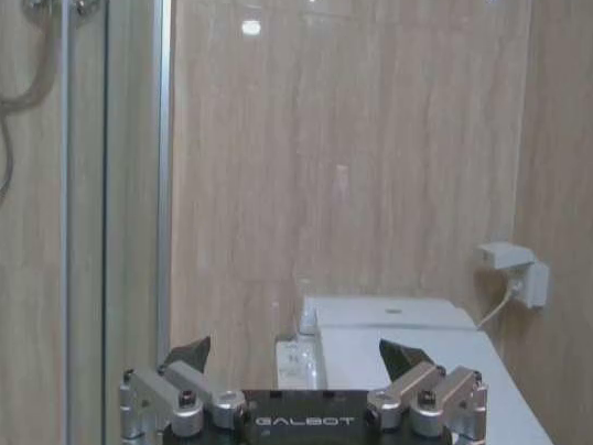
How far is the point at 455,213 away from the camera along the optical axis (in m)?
1.102

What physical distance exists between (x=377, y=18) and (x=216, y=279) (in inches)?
29.06

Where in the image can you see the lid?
[400,346]

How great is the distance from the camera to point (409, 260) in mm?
1083

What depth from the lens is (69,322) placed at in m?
0.499

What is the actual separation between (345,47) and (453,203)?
477 mm

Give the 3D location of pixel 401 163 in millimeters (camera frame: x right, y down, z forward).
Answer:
(310, -131, 1087)

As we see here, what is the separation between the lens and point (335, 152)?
105.6 centimetres

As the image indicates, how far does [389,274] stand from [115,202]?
2.497 ft

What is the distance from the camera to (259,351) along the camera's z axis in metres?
0.991

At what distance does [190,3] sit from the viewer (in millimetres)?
992

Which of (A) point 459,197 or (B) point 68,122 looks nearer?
(B) point 68,122

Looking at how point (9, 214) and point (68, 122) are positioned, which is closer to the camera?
point (68, 122)

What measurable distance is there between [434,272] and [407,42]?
52.4 centimetres

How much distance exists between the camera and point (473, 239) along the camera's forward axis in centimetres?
110.3

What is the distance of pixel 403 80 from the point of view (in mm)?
1089

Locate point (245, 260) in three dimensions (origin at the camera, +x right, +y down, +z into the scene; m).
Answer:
(-0.149, 0.081, 0.997)
